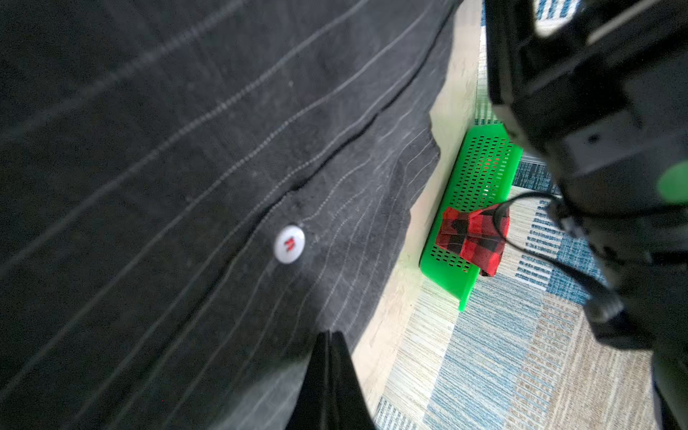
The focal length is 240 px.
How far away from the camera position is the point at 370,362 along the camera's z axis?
1.289ft

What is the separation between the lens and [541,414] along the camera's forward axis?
1.662 ft

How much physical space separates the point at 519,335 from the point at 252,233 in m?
0.72

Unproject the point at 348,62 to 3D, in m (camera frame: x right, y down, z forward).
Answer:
(0.005, -0.037, 0.066)

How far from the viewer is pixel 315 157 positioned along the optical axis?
0.07 metres

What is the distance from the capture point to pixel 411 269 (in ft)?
1.47

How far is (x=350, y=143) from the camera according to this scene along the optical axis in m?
0.09

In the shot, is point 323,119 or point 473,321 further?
point 473,321

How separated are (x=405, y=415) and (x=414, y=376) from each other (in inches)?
3.67

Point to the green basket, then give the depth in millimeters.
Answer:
(480,167), 454 millimeters

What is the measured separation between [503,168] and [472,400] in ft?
1.68

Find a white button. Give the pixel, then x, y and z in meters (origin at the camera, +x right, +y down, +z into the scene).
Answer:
(290, 244), at (-0.014, 0.012, 0.083)

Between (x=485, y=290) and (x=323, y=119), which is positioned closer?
(x=323, y=119)

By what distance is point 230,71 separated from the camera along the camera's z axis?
47mm

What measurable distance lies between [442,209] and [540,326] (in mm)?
359

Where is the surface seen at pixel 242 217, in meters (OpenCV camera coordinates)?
(-0.024, 0.002, 0.064)

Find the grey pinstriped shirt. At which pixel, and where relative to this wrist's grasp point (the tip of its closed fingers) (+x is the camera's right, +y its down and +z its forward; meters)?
(186, 186), offset (-0.029, -0.055, -0.044)

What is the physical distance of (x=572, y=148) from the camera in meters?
0.08

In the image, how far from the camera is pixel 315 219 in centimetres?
8.9

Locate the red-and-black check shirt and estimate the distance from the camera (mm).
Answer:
(472, 238), 402 mm

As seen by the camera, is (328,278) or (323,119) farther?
(328,278)
